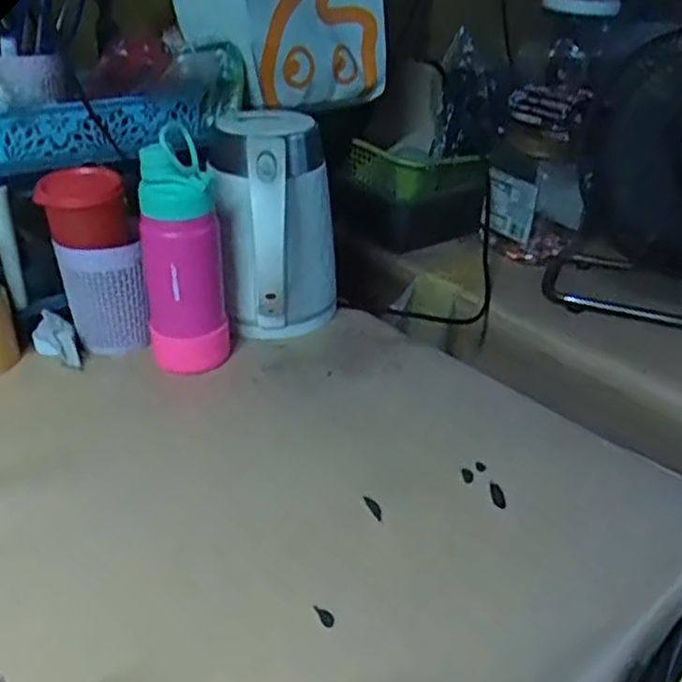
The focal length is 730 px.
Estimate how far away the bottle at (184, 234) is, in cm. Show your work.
Opposite edges: (169, 123), (193, 374)
Physical size ≈ 23.9 cm
Apparent size = √((193 − 169)² + (374 − 123)²) = 252 px
Distance = focal length × physical size ÷ apparent size = 730 × 23.9 ÷ 252 = 69.2 cm
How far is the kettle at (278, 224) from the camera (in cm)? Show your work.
Opposite edges: (258, 109), (291, 336)
Physical size ≈ 23.6 cm
Apparent size = √((291 − 258)² + (336 − 109)²) = 229 px
Distance = focal length × physical size ÷ apparent size = 730 × 23.6 ÷ 229 = 75.2 cm
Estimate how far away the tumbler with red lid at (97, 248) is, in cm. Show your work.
Opposite edges: (70, 168), (130, 351)
Physical size ≈ 19.0 cm
Apparent size = √((130 − 70)² + (351 − 168)²) = 193 px
Distance = focal length × physical size ÷ apparent size = 730 × 19.0 ÷ 193 = 71.9 cm
